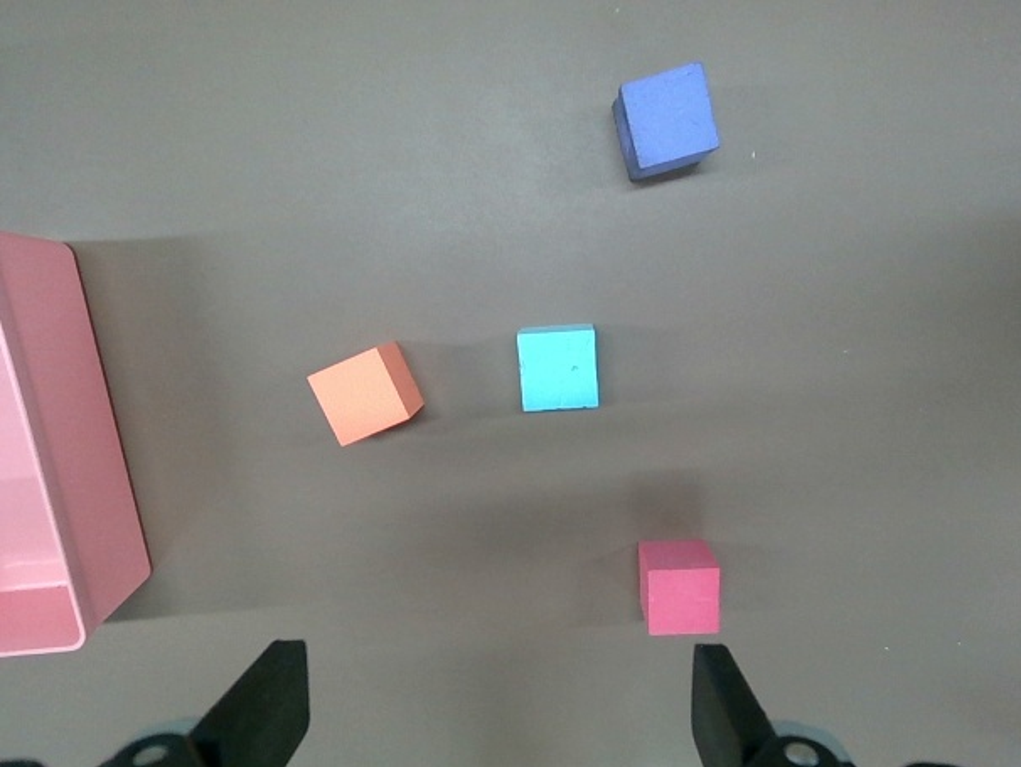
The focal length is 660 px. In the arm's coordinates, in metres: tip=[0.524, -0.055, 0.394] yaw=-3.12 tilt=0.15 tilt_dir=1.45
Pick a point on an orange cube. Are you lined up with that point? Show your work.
Orange cube: pixel (368, 391)
Where the gripper would land: (539, 388)
Offset right in the picture: about -0.131 m
Offset up in the picture: about 0.001 m
Picture right, in the arm's axes = (cos(yaw), sin(yaw)) = (cos(-3.12), sin(-3.12)) = (-1.000, -0.022)
Picture up, in the arm's axes = (-sin(yaw), cos(yaw)) = (0.022, -1.000)
Move = offset right * picture right + offset up * picture up = -0.131 * (-1.000, -0.022) + 0.001 * (0.022, -1.000) = (0.131, 0.002) m
Goal = tip + move = (0.524, -0.055) + (0.131, 0.002) = (0.655, -0.053) m
Distance to move = sqrt(0.131^2 + 0.002^2) = 0.131 m
Lined up (within 0.02 m)? 0.131 >= 0.02, so no
